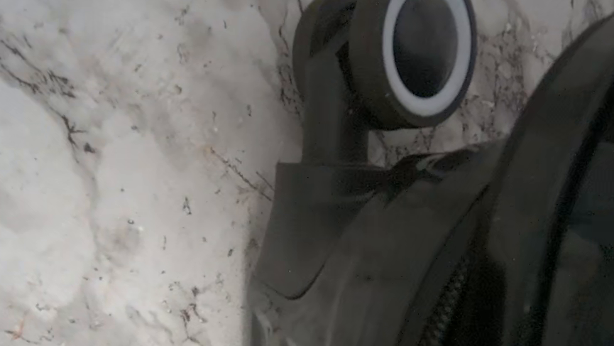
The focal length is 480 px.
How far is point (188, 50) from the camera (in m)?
0.18
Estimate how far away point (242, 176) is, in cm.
19.8
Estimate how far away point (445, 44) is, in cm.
16.2
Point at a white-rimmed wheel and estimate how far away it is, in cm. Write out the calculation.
Position in the image: (437, 26)
Endpoints: (349, 45), (475, 39)
Size in the image = sqrt((475 - 349)^2 + (45 - 39)^2) = 126 px
True size: about 4.4 cm
Depth = focal length * true size / size in the image = 480 * 4.4 / 126 = 16.8 cm
